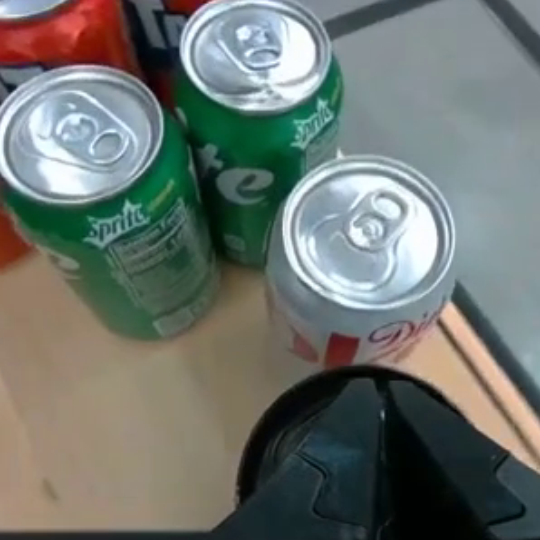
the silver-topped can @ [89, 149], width ~5.8 centimeters
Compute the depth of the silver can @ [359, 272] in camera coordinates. ~17.8 centimeters
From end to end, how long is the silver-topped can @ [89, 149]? ~11.9 centimeters
